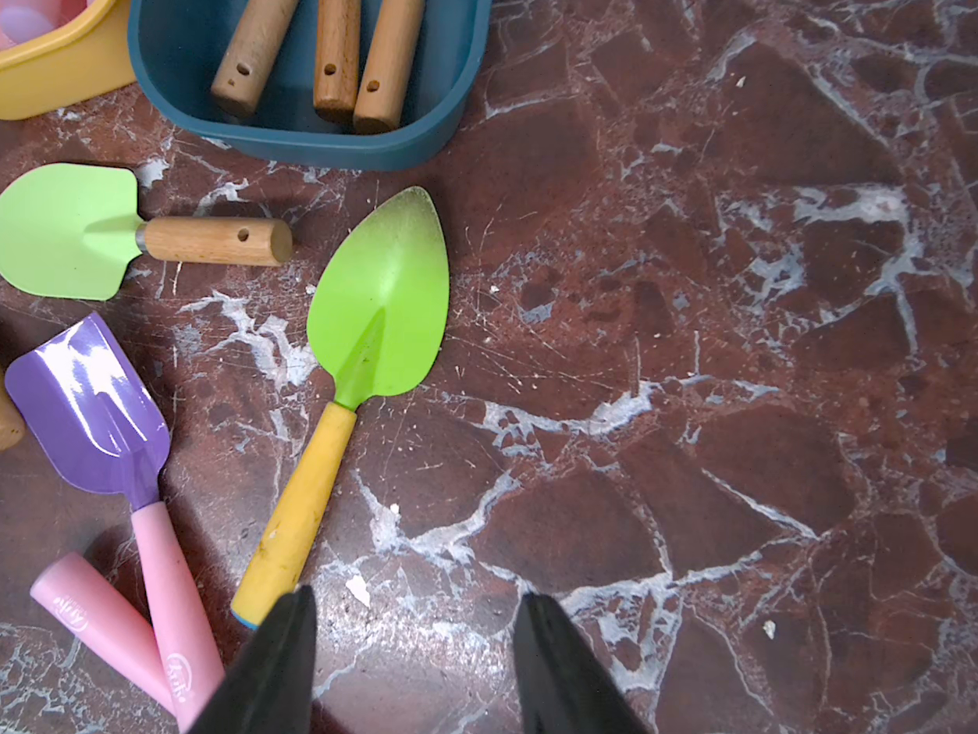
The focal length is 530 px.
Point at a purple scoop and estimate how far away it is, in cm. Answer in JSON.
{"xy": [94, 417], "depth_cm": 28.8}
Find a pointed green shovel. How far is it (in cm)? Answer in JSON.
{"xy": [379, 306], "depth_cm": 28.4}
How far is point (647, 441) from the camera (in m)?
0.265
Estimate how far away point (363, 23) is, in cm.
29.2
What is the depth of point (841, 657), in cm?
24.7
